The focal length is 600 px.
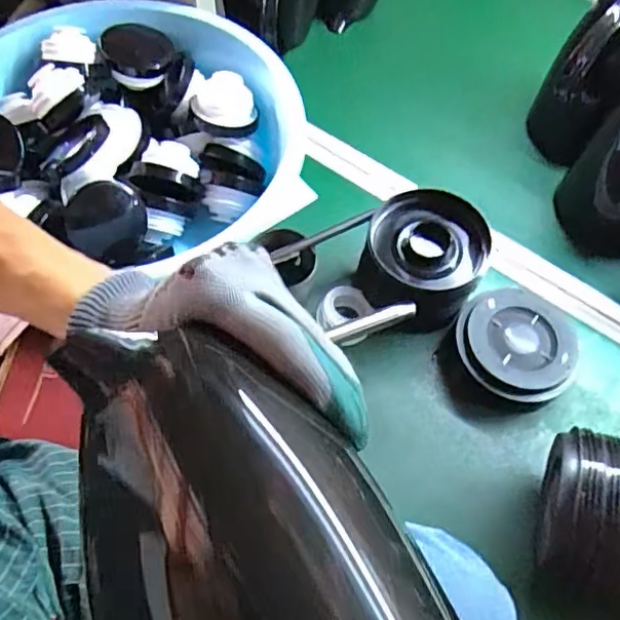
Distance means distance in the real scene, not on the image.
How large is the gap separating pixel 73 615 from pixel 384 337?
367 mm

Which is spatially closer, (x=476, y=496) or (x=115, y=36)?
(x=476, y=496)

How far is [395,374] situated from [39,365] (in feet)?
1.268

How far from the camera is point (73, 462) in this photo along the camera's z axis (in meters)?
0.510

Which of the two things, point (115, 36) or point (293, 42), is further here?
point (293, 42)

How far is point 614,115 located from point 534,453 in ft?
1.194

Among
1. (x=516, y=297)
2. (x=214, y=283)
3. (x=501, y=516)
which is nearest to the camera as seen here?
(x=214, y=283)

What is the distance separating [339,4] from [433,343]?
519 mm

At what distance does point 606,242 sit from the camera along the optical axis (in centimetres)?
70.4

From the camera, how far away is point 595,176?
26.47 inches

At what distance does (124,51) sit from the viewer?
26.64 inches

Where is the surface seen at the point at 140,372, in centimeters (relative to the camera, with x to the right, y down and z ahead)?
(-6.9, 2.5, 24.3)

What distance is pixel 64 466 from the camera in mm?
508

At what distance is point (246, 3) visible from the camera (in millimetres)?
842

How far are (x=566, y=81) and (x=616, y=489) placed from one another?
42.7cm

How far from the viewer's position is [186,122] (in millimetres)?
665

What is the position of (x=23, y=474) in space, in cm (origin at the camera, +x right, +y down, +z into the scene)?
(-24.4, 14.0, 50.7)

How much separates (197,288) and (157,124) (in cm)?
50.9

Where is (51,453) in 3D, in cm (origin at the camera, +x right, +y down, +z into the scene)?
(-22.5, 12.5, 51.9)

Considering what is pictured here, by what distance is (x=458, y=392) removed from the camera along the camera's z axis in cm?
61.0

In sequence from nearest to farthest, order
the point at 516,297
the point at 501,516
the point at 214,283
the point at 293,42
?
the point at 214,283
the point at 501,516
the point at 516,297
the point at 293,42

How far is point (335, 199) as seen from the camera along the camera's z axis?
720 mm

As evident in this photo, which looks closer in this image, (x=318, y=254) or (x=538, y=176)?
(x=318, y=254)
